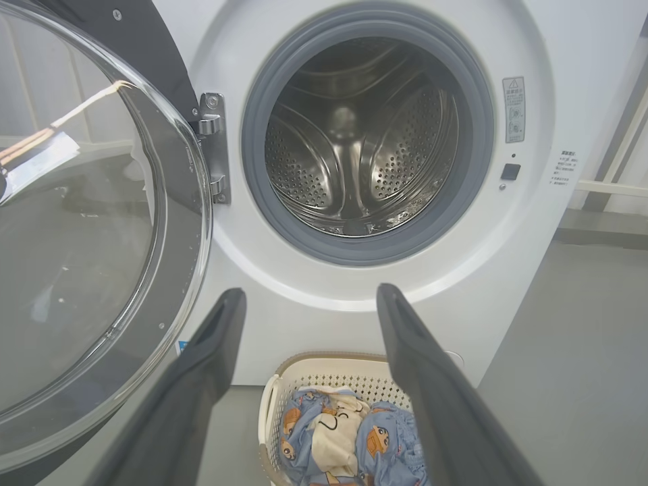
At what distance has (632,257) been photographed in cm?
126.6

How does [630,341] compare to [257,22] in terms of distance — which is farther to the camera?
[630,341]

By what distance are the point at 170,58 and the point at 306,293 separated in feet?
1.219

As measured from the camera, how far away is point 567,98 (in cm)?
39.1

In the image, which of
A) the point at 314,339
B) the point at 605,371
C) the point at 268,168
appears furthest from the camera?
the point at 605,371

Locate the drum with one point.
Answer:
(361,148)

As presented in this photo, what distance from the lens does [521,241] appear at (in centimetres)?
49.3

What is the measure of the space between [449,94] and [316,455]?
1.683 ft

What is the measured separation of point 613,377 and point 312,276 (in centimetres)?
74.9

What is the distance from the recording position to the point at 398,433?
1.769ft

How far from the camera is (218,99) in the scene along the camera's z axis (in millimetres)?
385

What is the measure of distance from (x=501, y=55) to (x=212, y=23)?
1.063ft

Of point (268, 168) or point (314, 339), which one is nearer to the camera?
point (268, 168)

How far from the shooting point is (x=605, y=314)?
949mm

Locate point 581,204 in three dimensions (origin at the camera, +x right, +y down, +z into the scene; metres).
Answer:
(1.054, -0.159, 1.360)

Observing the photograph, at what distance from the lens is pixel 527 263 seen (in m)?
0.513

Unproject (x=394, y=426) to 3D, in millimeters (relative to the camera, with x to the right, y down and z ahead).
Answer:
(113, 294, 544)

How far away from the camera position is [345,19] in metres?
0.363
